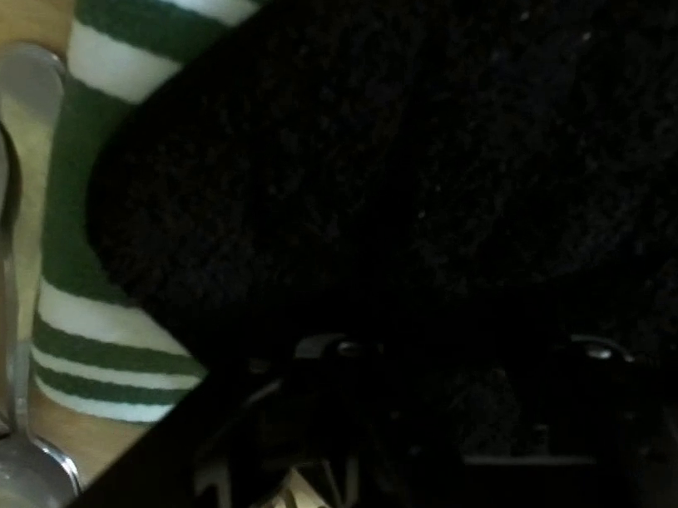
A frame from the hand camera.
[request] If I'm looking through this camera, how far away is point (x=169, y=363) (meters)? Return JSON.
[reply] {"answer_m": 0.177}
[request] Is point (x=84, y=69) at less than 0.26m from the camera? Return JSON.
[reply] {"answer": true}
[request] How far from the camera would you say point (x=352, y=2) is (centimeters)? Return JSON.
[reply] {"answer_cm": 13.1}
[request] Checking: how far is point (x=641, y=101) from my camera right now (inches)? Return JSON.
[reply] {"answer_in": 5.4}
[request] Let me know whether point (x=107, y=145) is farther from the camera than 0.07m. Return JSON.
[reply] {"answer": true}
